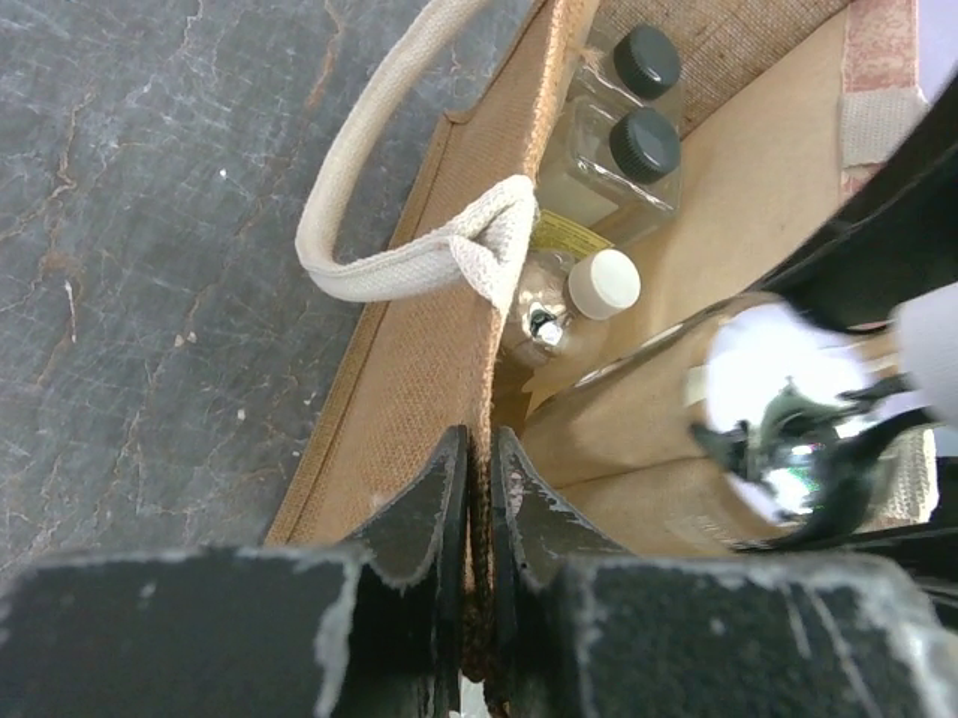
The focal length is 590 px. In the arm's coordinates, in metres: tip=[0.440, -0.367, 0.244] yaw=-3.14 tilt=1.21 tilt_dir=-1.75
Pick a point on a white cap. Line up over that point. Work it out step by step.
White cap: at (603, 280)
Spot straight below the gripper: (327, 485)
Gap right in the picture ≈ 0.091 m
Gap up in the picture ≈ 0.085 m
Picture right, in the arm's axes = (cos(yaw), sin(yaw)) = (cos(-3.14), sin(-3.14)) = (-1.000, -0.002)
Picture up, in the arm's axes = (-sin(yaw), cos(yaw)) = (0.002, -1.000)
Move = gap right × picture right + gap up × picture up = 0.091 × (-1.000, -0.002) + 0.085 × (0.002, -1.000) = (-0.091, -0.085) m
New position = tip + move = (0.440, -0.367) + (-0.091, -0.085) = (0.349, -0.452) m
Distance to move = √((-0.091)² + (-0.085)²) = 0.125 m
Already lined up (within 0.02 m)? 0.125 ≥ 0.02, so no
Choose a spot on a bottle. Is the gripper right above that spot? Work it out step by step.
Bottle: at (609, 165)
Spot straight below the gripper: (327, 485)
Gap right in the picture ≈ 0.098 m
Gap up in the picture ≈ 0.146 m
Picture right, in the arm's axes = (cos(yaw), sin(yaw)) = (cos(-3.14), sin(-3.14)) = (-1.000, -0.002)
Picture up, in the arm's axes = (-sin(yaw), cos(yaw)) = (0.002, -1.000)
Move = gap right × picture right + gap up × picture up = 0.098 × (-1.000, -0.002) + 0.146 × (0.002, -1.000) = (-0.098, -0.146) m
New position = tip + move = (0.440, -0.367) + (-0.098, -0.146) = (0.342, -0.513) m
Distance to move = √((-0.098)² + (-0.146)²) = 0.176 m
Lined up (within 0.02 m)? 0.176 ≥ 0.02, so no
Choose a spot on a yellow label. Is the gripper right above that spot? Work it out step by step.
Yellow label: at (554, 232)
Spot straight below the gripper: (327, 485)
Gap right in the picture ≈ 0.100 m
Gap up in the picture ≈ 0.137 m
Picture right, in the arm's axes = (cos(yaw), sin(yaw)) = (cos(-3.14), sin(-3.14)) = (-1.000, -0.002)
Picture up, in the arm's axes = (-sin(yaw), cos(yaw)) = (0.002, -1.000)
Move = gap right × picture right + gap up × picture up = 0.100 × (-1.000, -0.002) + 0.137 × (0.002, -1.000) = (-0.100, -0.137) m
New position = tip + move = (0.440, -0.367) + (-0.100, -0.137) = (0.340, -0.504) m
Distance to move = √((-0.100)² + (-0.137)²) = 0.170 m
Lined up (within 0.02 m)? 0.170 ≥ 0.02, so no
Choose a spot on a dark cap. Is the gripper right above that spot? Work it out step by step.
Dark cap: at (647, 60)
Spot straight below the gripper: (327, 485)
Gap right in the picture ≈ 0.114 m
Gap up in the picture ≈ 0.203 m
Picture right, in the arm's axes = (cos(yaw), sin(yaw)) = (cos(-3.14), sin(-3.14)) = (-1.000, -0.002)
Picture up, in the arm's axes = (-sin(yaw), cos(yaw)) = (0.002, -1.000)
Move = gap right × picture right + gap up × picture up = 0.114 × (-1.000, -0.002) + 0.203 × (0.002, -1.000) = (-0.114, -0.203) m
New position = tip + move = (0.440, -0.367) + (-0.114, -0.203) = (0.326, -0.570) m
Distance to move = √((-0.114)² + (-0.203)²) = 0.233 m
Lined up (within 0.02 m)? 0.233 ≥ 0.02, so no
